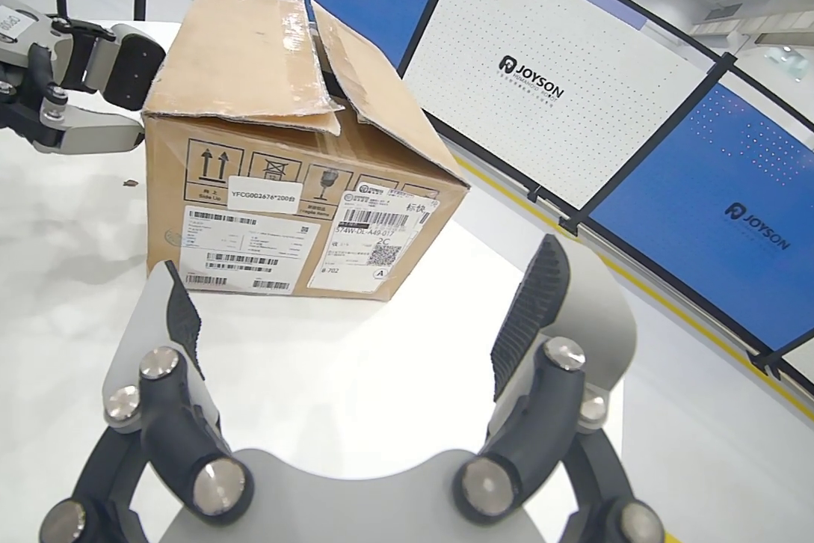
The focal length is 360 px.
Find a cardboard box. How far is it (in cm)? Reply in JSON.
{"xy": [282, 187], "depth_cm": 26.3}
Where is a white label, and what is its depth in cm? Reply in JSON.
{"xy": [229, 250], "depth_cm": 29.8}
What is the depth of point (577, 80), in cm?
200.8
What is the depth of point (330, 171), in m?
0.261
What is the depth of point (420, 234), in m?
0.328
